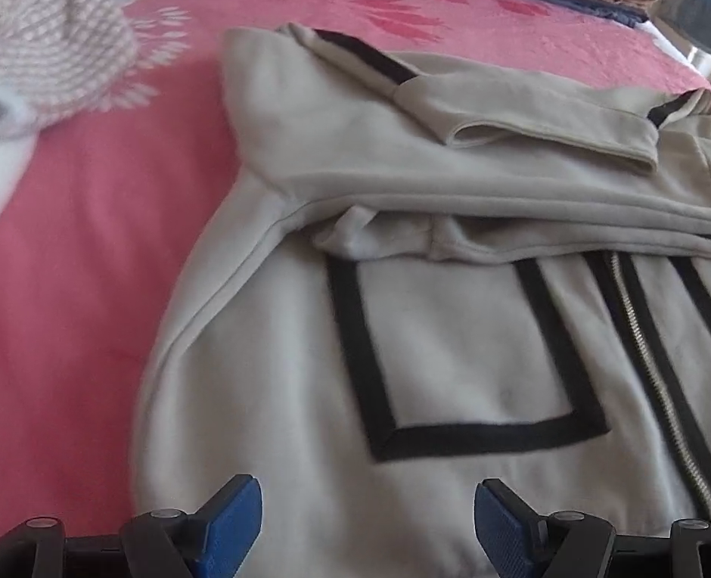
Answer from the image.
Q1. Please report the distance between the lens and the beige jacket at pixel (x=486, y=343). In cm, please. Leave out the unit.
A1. 26.5

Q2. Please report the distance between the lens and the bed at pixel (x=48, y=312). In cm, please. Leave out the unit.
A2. 22.8

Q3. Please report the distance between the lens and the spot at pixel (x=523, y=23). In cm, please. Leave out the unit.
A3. 60.2

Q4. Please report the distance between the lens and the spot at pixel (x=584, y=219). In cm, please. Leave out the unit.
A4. 30.3

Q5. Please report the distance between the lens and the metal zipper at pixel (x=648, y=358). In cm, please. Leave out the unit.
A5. 27.1

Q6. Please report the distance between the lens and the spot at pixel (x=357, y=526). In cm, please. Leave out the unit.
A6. 19.2

